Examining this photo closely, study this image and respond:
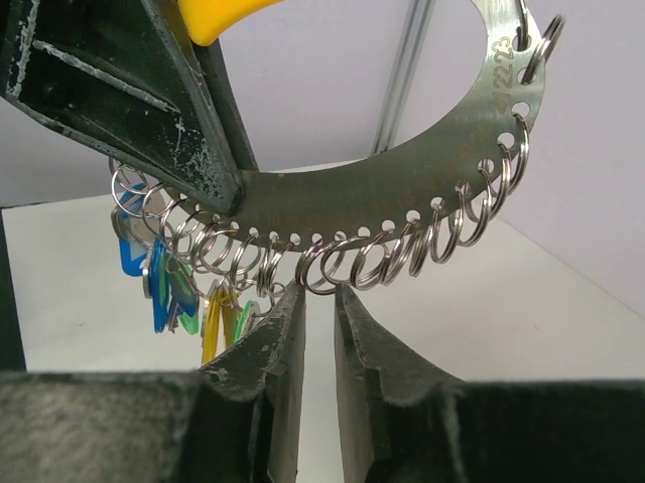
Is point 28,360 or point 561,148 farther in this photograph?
point 561,148

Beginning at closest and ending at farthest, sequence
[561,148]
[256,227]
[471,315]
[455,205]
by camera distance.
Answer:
1. [455,205]
2. [256,227]
3. [471,315]
4. [561,148]

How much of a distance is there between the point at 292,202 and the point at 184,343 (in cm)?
33.8

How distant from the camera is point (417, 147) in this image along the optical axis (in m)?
0.12

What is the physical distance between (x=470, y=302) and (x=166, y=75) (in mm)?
499

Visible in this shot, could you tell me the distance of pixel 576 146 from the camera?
606mm

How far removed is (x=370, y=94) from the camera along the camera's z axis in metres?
0.85

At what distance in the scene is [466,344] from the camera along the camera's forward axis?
0.49m

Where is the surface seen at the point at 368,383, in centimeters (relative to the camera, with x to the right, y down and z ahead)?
(0.7, 2.2, 6.7)

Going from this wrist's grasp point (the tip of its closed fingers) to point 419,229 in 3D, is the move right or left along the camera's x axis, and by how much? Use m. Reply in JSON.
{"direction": "right", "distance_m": 0.029}

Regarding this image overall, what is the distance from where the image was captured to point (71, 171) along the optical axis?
2.039 ft

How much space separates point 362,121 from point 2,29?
78.6 cm

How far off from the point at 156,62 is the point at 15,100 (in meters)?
0.05

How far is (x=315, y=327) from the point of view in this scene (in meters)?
0.48

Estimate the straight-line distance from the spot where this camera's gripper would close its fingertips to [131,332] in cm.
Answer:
34.4

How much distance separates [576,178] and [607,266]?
130mm

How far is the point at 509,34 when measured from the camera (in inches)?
4.20

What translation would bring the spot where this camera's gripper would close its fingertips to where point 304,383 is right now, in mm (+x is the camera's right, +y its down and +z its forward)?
(-16, 120, 268)

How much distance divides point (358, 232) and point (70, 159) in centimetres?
61.6

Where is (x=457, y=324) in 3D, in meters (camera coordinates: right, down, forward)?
(0.161, 0.099, 0.516)

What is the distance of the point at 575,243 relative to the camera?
2.066 ft

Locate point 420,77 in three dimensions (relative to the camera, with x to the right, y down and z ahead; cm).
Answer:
(18.6, -31.1, 81.9)

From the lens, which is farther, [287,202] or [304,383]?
[304,383]

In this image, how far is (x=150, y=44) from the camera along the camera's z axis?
0.13 m

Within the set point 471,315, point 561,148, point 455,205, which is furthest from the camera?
point 561,148

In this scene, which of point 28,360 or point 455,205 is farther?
point 28,360

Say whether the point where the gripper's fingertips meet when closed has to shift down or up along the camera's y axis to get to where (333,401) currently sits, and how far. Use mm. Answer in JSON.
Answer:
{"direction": "down", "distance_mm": 133}
